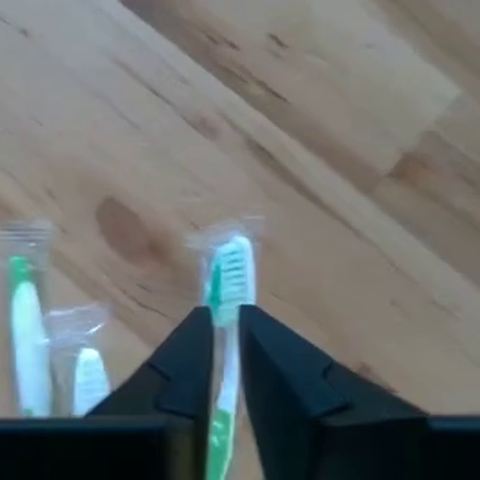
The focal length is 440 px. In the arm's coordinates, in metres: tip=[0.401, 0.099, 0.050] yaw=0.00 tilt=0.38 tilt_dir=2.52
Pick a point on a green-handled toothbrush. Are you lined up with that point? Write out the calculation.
Green-handled toothbrush: at (224, 307)
Going straight down, the gripper lands at: (264, 277)
Error right in the image ~ -0.014 m
Error up in the image ~ -0.011 m
Image right, in the arm's axes = (cos(yaw), sin(yaw)) = (cos(0.00), sin(0.00)) = (1.000, 0.000)
Image up, in the arm's axes = (-sin(yaw), cos(yaw)) = (0.000, 1.000)
Move = error right * image right + error up * image up = -0.014 * (1.000, 0.000) + (-0.011) * (0.000, 1.000) = (-0.014, -0.011) m
New position = tip + move = (0.401, 0.099) + (-0.014, -0.011) = (0.387, 0.088) m
Distance to move = sqrt((-0.014)**2 + (-0.011)**2) = 0.018 m
Lined up (within 0.02 m)? 0.018 < 0.02, so yes
